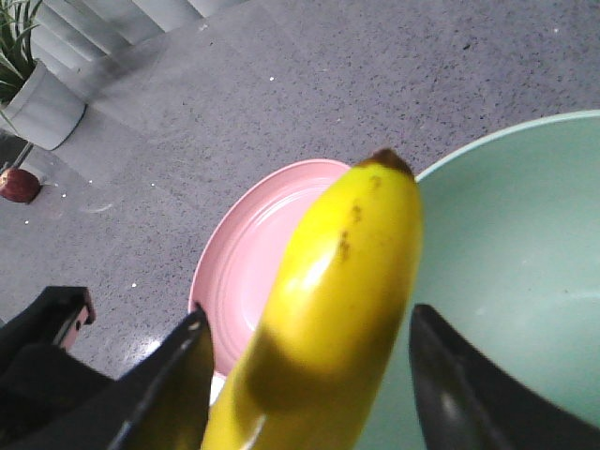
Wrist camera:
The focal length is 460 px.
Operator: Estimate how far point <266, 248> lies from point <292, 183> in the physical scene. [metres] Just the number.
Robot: 0.07
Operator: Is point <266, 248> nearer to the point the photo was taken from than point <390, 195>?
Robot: No.
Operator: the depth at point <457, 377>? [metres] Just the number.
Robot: 0.08
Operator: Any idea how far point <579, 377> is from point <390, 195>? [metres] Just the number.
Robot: 0.18
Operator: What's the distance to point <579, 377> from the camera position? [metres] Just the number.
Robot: 0.22
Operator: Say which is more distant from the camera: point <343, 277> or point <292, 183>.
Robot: point <292, 183>
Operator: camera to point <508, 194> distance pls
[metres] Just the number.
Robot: 0.24
